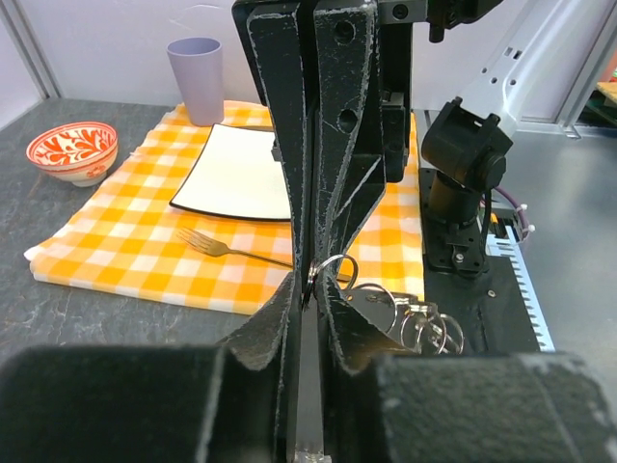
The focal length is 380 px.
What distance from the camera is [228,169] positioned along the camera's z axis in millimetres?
553

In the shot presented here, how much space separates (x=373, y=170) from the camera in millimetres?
200

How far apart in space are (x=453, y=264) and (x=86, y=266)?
416mm

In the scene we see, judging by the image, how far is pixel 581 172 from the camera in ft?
1.944

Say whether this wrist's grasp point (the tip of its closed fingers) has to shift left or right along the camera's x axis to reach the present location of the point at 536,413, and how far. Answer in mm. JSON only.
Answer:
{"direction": "right", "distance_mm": 20}

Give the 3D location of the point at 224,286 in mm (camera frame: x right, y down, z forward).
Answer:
(-98, 59, 412)

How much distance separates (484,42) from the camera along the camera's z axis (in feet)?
2.091

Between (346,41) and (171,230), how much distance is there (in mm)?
393

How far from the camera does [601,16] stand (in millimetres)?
584

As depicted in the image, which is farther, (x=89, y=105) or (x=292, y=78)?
(x=89, y=105)

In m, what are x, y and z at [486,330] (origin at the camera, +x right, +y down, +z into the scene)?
(0.176, 0.100, 0.385)

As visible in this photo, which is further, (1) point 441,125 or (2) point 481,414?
(1) point 441,125

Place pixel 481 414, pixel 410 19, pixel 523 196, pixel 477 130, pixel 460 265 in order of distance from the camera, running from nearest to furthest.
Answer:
1. pixel 481 414
2. pixel 410 19
3. pixel 477 130
4. pixel 460 265
5. pixel 523 196

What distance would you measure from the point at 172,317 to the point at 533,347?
36.6 centimetres

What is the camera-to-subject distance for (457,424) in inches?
1.38

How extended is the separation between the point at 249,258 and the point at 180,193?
0.462 ft

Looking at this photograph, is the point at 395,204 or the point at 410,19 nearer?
the point at 410,19

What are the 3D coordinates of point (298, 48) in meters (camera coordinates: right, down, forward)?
(-0.006, -0.071, 0.144)

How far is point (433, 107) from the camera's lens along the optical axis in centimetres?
72.6

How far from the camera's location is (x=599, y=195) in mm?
550

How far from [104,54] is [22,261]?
0.466 metres

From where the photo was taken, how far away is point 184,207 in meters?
0.477

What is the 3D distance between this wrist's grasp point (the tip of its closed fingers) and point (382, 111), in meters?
0.088

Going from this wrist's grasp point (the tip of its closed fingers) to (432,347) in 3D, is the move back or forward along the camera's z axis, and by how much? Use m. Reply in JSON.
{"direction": "forward", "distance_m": 0.216}

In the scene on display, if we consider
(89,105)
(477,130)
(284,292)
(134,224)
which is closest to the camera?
(284,292)

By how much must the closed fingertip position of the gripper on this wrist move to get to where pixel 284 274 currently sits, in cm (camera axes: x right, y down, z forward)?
(-3.1, 2.8, 27.9)

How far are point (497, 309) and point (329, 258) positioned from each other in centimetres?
30.9
